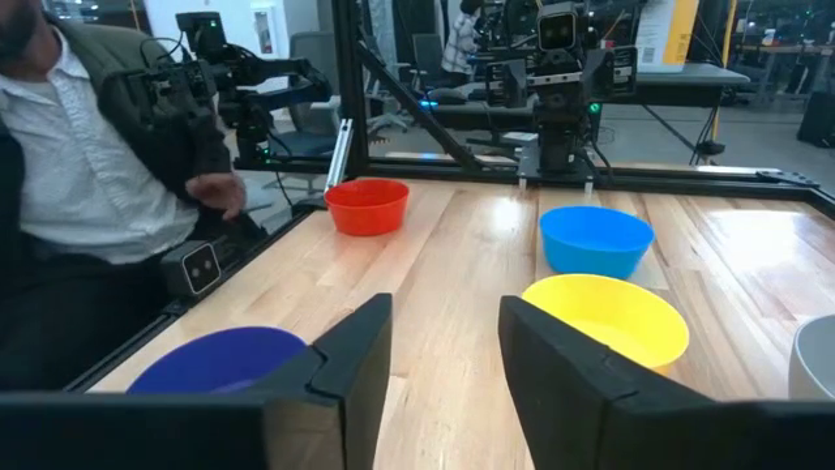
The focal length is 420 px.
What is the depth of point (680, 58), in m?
0.956
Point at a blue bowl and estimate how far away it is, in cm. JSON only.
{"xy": [218, 363], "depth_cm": 31.5}
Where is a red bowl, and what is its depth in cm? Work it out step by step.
Position in the image: (358, 221)
Endpoints: (328, 207), (405, 207)
Size in pixels = 405 − 328 = 77 px
Physical size ≈ 10.2 cm
Depth = focal length × physical size / size in pixels = 420 × 10.2 / 77 = 55.6 cm
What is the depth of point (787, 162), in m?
3.401
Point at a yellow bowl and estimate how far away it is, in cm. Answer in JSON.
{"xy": [609, 308], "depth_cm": 36.6}
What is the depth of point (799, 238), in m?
0.524
